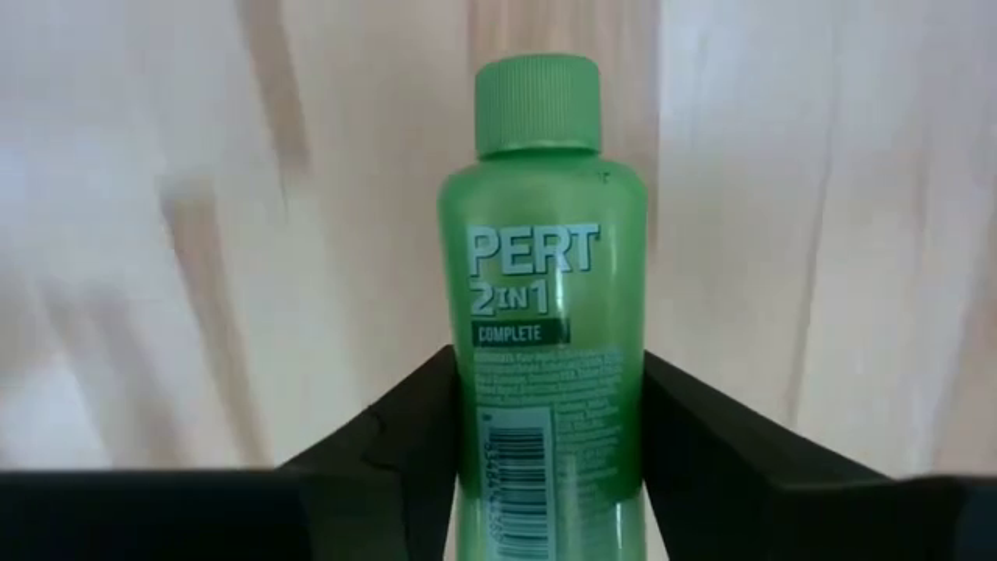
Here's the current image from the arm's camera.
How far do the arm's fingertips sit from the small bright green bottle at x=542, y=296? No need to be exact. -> 0.03 meters.
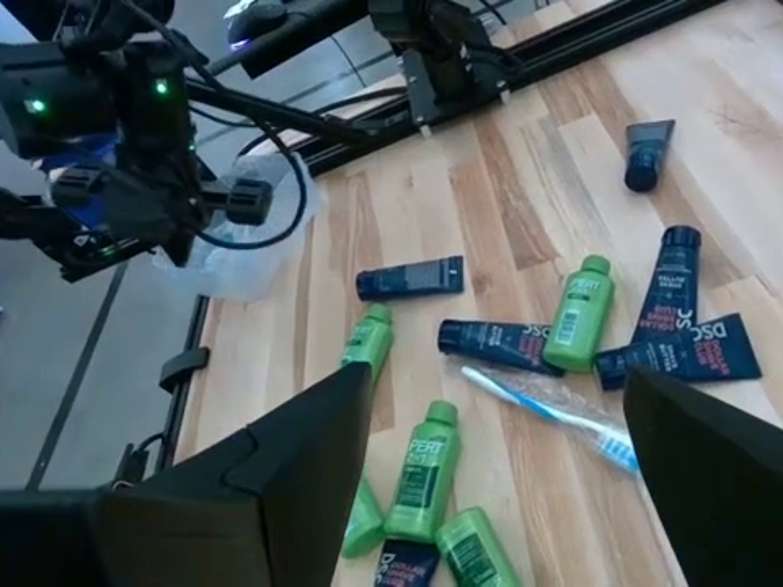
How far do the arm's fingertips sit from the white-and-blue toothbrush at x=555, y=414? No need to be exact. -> 0.29 meters.
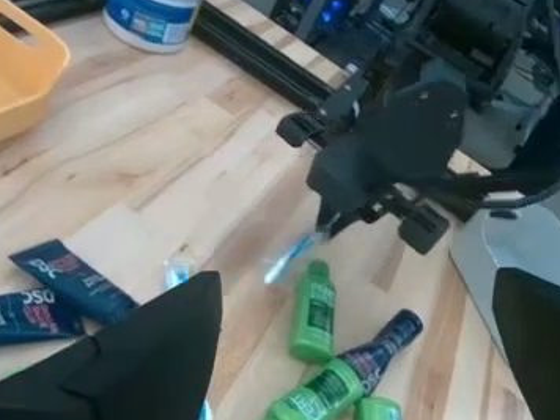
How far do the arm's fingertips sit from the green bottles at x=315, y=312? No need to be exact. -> 0.34 meters.
